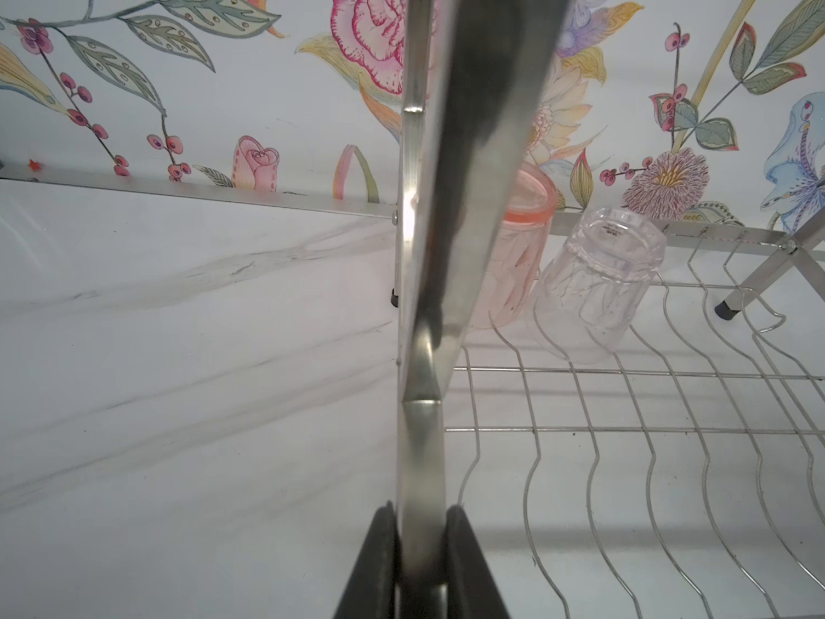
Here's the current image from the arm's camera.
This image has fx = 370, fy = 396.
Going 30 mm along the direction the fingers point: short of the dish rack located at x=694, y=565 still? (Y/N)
Y

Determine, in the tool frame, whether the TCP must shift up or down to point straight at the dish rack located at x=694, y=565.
down

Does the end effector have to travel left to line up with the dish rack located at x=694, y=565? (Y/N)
N

